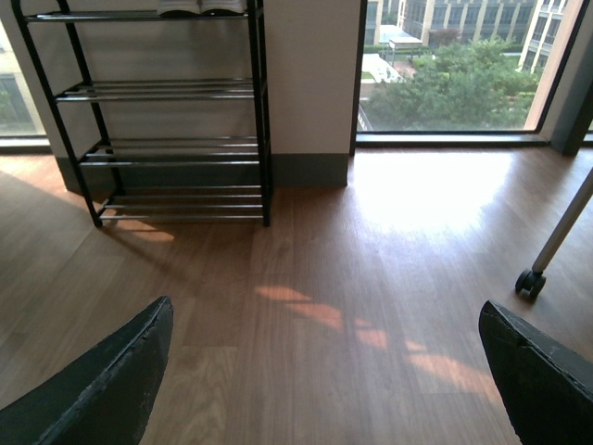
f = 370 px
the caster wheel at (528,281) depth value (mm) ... 809
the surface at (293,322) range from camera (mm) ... 748
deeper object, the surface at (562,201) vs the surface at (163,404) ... surface at (562,201)
